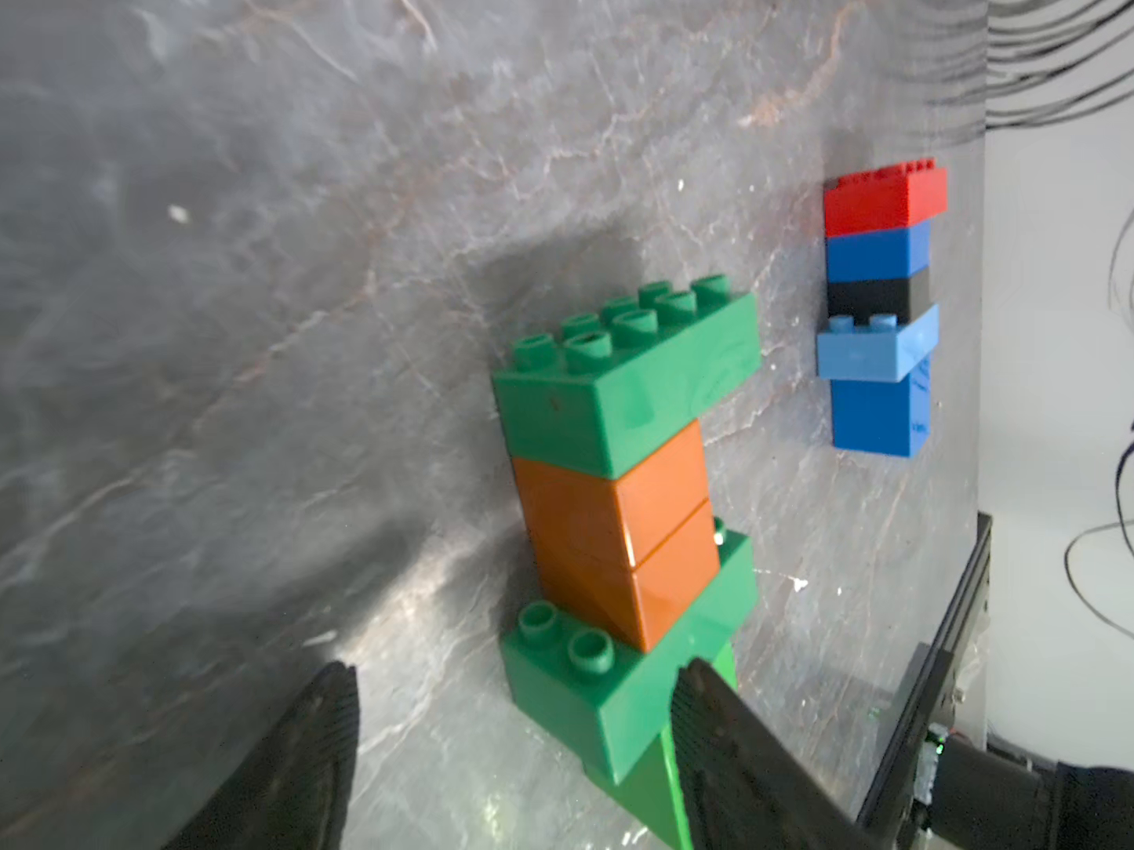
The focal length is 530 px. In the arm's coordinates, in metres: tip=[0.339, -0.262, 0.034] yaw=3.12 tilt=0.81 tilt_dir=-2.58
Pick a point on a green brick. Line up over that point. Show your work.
Green brick: at (599, 394)
Where the gripper would land: (437, 629)
Error right in the picture ≈ 0.016 m
Error up in the picture ≈ 0.048 m
Picture right, in the arm's axes = (cos(yaw), sin(yaw)) = (cos(3.12), sin(3.12)) = (-1.000, 0.022)
Picture up, in the arm's axes = (-sin(yaw), cos(yaw)) = (-0.022, -1.000)
Move = error right × picture right + error up × picture up = 0.016 × (-1.000, 0.022) + 0.048 × (-0.022, -1.000) = (-0.017, -0.048) m
Goal = tip + move = (0.339, -0.262) + (-0.017, -0.048) = (0.322, -0.310) m
Length of the move = √((-0.017)² + (-0.048)²) = 0.051 m
Lined up before the move (within 0.02 m)? 0.051 ≥ 0.02, so no
